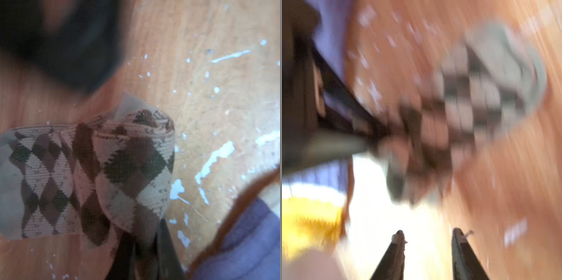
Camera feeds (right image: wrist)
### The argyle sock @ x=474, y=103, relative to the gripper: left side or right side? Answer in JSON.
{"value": "right"}

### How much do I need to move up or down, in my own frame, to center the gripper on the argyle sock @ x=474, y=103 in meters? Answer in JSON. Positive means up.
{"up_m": 0.047}

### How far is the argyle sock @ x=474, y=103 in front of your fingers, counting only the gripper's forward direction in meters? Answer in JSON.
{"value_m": 0.103}

